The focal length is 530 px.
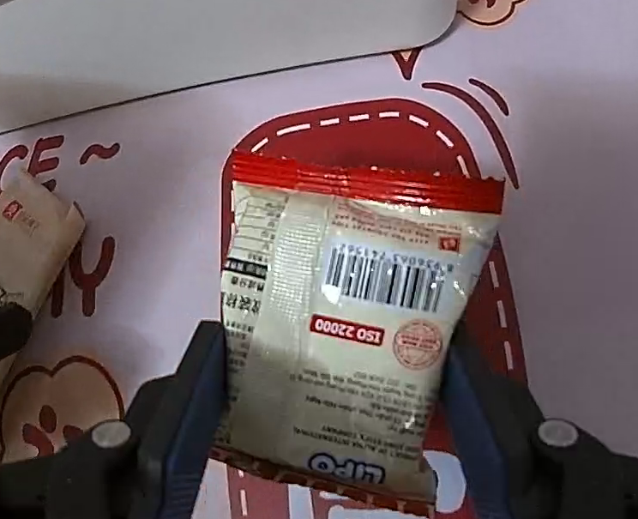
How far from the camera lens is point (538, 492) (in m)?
0.072

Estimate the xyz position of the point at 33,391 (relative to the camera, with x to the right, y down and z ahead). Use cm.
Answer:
(-11.5, 5.6, 18.5)

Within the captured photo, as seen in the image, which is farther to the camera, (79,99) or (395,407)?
(79,99)

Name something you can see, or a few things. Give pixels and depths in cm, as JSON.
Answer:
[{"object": "white bin", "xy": [202, 1], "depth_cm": 15.8}, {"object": "brown packet", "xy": [22, 250], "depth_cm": 18.8}]

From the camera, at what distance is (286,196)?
4.88 inches

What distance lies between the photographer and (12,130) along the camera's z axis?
9.03 inches

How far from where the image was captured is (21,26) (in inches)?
6.12

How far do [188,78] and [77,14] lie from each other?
0.057m

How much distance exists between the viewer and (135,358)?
18.1 cm

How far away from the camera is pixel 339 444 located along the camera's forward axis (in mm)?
112

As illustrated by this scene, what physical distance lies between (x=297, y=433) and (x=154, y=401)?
36mm

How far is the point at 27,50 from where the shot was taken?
170mm

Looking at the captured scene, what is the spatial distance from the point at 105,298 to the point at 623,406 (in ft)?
0.613

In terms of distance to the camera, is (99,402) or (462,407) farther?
(99,402)

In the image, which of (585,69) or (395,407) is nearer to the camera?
(395,407)

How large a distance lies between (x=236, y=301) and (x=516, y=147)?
11.5 cm

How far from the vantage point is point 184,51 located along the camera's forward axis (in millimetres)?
184

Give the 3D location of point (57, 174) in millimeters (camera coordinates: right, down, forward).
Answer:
(-120, -36, 217)
